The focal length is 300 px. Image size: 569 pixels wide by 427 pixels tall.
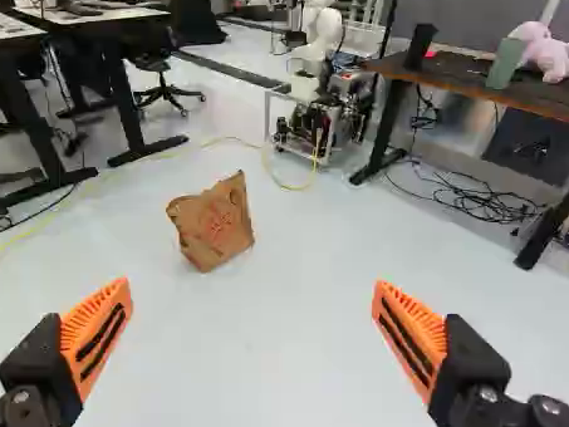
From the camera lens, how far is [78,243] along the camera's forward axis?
51.94 inches

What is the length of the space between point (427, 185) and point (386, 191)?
0.274 metres

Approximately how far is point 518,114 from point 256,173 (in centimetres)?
139.1

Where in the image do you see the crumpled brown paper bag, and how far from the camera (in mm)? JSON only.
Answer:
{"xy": [215, 226], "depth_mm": 1231}

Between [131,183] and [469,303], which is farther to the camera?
[131,183]

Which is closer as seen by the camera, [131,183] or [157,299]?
[157,299]

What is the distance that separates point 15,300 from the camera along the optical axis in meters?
1.057

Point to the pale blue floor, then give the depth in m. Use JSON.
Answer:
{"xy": [255, 415], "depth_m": 0.854}

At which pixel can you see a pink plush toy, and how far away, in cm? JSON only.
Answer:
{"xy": [548, 52], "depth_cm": 134.3}

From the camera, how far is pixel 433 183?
1.887 meters

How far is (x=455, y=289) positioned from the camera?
1.278 m

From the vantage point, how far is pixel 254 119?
249.6 cm

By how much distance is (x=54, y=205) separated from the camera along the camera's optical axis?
1.505 meters

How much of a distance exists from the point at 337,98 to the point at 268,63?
2445mm

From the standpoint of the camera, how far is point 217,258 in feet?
4.117

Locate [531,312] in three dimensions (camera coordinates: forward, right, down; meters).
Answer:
(1.217, 0.933, 0.376)

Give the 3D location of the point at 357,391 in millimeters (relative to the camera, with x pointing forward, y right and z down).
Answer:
(936, 222, 550)

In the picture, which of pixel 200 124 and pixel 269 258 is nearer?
pixel 269 258

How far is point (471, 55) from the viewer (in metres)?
1.700

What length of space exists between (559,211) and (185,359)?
1574 millimetres
